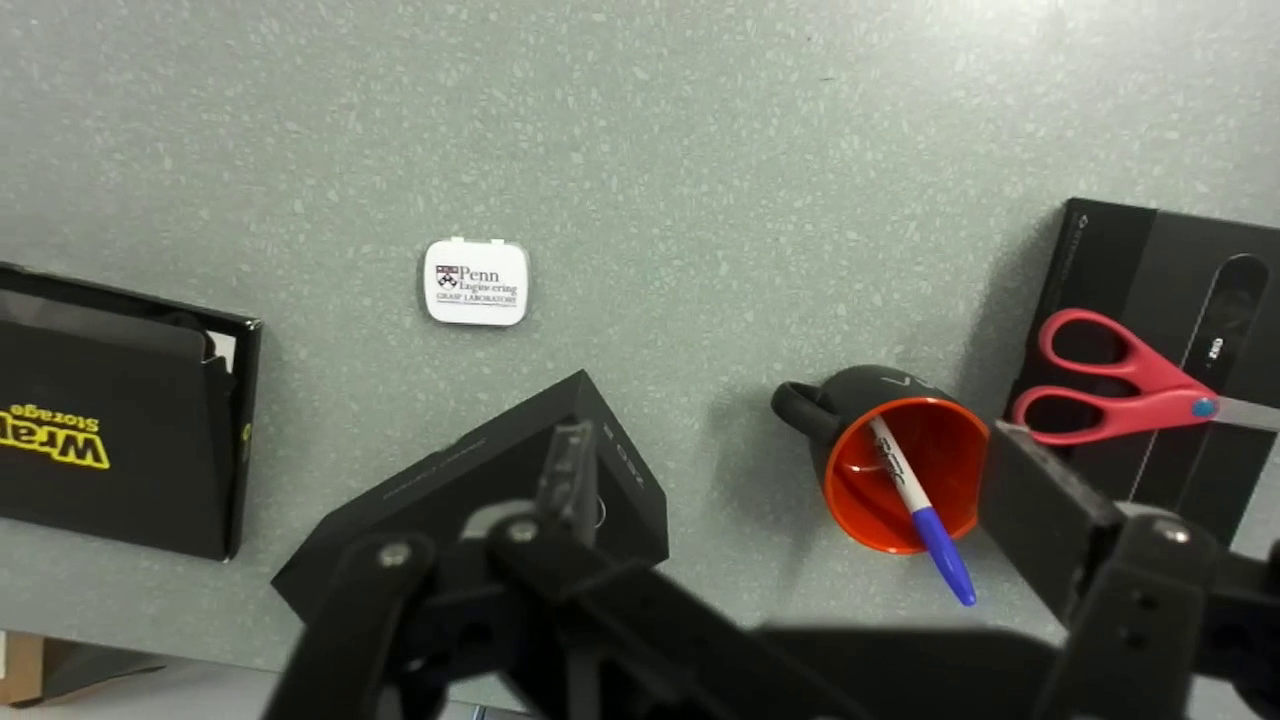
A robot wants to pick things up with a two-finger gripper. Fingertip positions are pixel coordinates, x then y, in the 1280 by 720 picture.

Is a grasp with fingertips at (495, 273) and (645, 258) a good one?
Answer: No

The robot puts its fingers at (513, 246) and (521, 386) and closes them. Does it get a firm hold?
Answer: No

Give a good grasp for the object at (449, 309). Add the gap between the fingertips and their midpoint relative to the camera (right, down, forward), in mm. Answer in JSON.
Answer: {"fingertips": [[412, 273], [549, 284]], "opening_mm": 82, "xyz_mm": [-97, -50, 438]}

